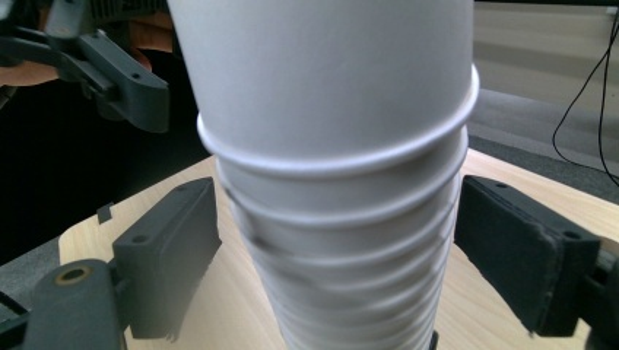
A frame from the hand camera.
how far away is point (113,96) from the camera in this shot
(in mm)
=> roughly 126mm
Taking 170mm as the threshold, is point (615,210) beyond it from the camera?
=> yep
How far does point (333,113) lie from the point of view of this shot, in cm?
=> roughly 5cm
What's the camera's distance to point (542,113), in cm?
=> roughly 147cm
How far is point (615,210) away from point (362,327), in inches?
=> roughly 18in
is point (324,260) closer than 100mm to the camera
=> yep
